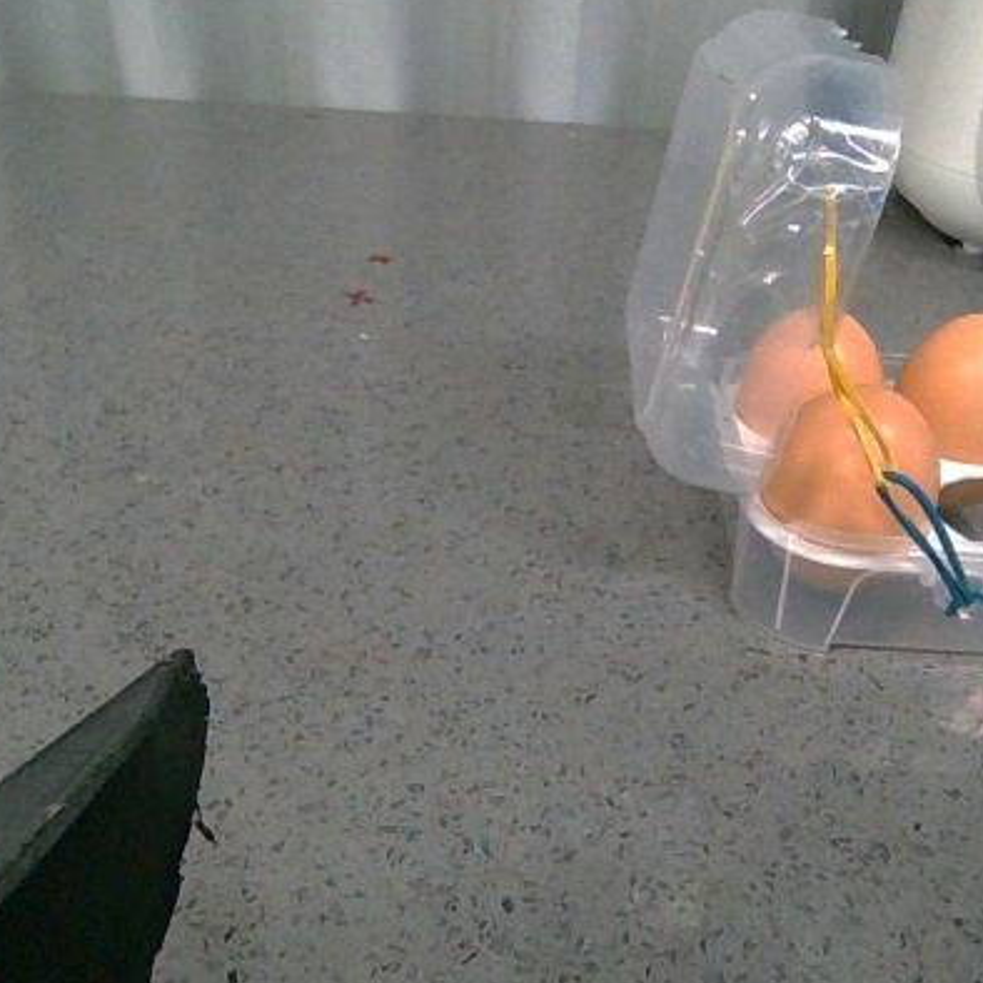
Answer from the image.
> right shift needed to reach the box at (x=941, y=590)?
yes
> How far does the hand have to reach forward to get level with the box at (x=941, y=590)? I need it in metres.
about 0.106 m
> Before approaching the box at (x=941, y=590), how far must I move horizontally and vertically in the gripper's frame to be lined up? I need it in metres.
0.087 m right; 0.066 m down
